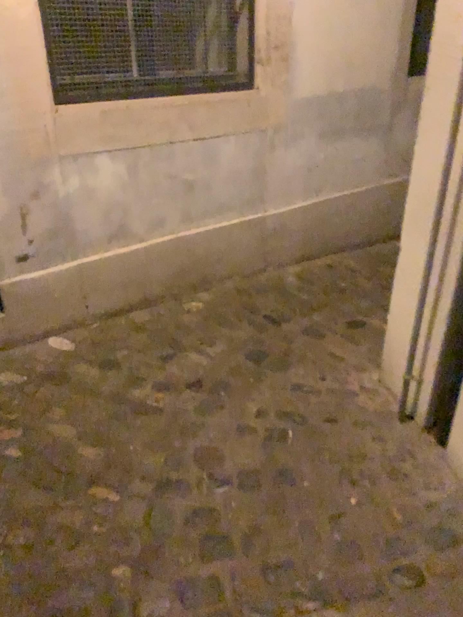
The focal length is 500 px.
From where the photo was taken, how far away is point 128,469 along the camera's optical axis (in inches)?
63.2

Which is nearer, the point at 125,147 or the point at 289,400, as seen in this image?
the point at 289,400

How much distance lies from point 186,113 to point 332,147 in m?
1.06

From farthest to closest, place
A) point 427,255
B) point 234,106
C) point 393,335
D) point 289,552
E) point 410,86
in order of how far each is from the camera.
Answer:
1. point 410,86
2. point 234,106
3. point 393,335
4. point 427,255
5. point 289,552

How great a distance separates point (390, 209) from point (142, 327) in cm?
215

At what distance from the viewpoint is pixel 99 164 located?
210 cm

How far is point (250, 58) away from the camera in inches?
101

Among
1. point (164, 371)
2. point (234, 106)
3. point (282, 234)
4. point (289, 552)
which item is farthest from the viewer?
point (282, 234)

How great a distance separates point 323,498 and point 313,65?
2183 mm

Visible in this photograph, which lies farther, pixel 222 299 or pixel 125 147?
pixel 222 299

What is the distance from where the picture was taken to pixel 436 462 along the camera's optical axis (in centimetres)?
159

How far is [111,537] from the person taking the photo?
1.40m

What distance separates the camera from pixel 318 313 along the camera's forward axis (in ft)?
8.23

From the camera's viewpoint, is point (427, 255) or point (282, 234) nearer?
point (427, 255)

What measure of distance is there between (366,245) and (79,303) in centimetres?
209

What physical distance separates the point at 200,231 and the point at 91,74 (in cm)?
87

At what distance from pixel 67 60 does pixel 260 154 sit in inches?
41.9

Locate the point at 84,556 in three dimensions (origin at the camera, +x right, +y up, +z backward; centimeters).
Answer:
(-39, -68, -135)

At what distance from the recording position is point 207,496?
1.51 m

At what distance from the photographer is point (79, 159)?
80.5 inches

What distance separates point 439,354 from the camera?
5.21 feet

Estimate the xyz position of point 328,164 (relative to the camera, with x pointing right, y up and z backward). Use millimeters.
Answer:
(579, 820, -3002)

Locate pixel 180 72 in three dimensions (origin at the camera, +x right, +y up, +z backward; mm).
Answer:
(-227, 1051, -2311)
